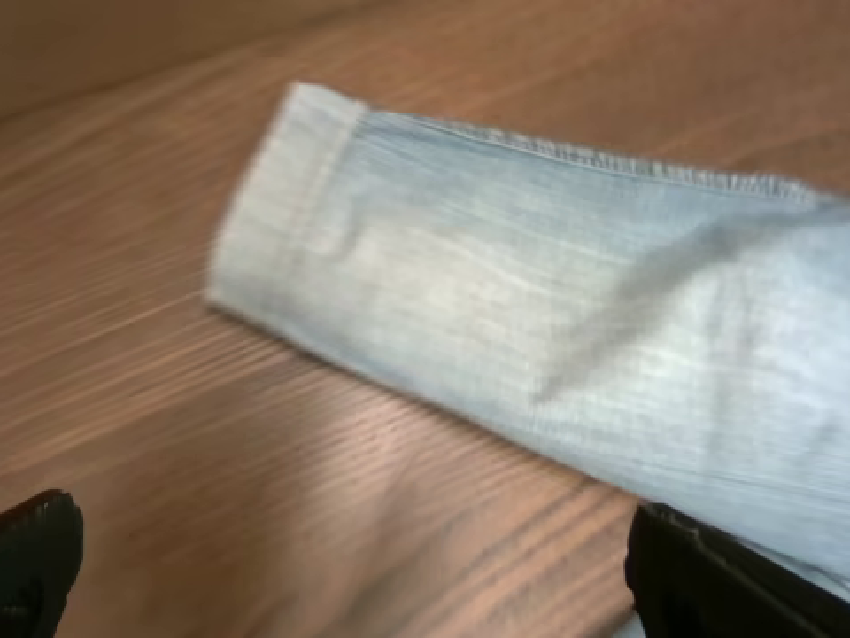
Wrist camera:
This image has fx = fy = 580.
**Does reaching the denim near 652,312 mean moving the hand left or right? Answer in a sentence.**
From the hand's current position, the denim near 652,312 is to the right.

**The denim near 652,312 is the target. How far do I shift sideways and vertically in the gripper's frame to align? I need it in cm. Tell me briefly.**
Move 13.0 cm right and 3.5 cm down.

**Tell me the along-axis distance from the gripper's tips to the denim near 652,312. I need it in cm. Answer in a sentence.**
Counting only the direction the gripper points, the denim near 652,312 is ahead of the jaw tips by 15.7 cm.

